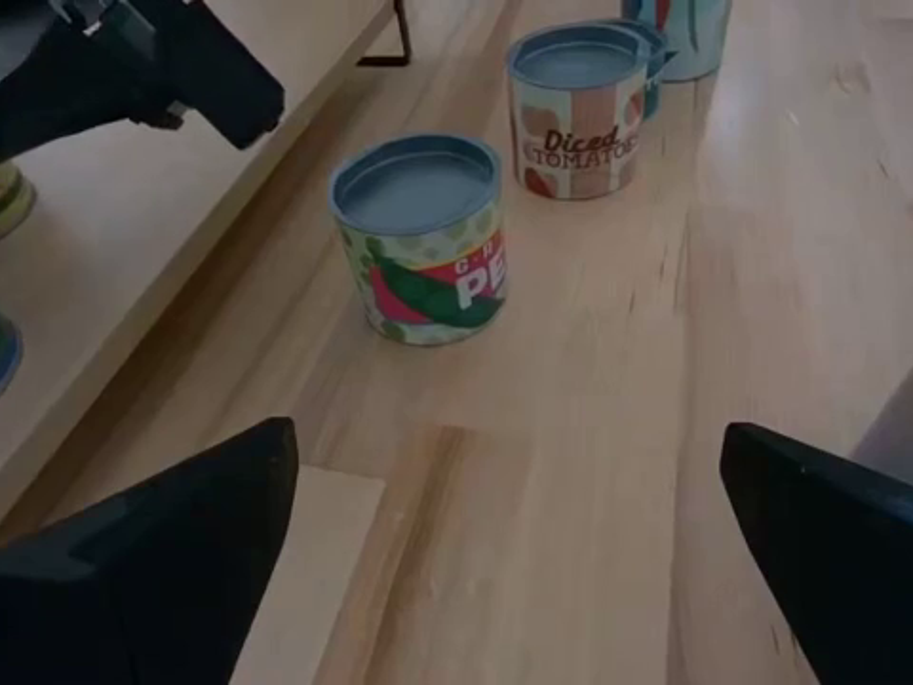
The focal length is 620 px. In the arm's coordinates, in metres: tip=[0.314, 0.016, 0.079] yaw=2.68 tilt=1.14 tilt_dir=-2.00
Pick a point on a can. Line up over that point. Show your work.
Can: at (415, 191)
Where the gripper would land: (535, 642)
Gap right in the picture: about -0.033 m
Gap up in the picture: about 0.145 m
Picture right, in the arm's axes = (cos(yaw), sin(yaw)) = (cos(2.68), sin(2.68)) = (-0.895, 0.445)
Picture up, in the arm's axes = (-sin(yaw), cos(yaw)) = (-0.445, -0.895)
Move = gap right * picture right + gap up * picture up = -0.033 * (-0.895, 0.445) + 0.145 * (-0.445, -0.895) = (-0.035, -0.144) m
New position = tip + move = (0.314, 0.016) + (-0.035, -0.144) = (0.279, -0.128) m
Distance to move = sqrt((-0.035)^2 + (-0.144)^2) = 0.148 m
Lined up before moving (within 0.02 m)? 0.148 >= 0.02, so no
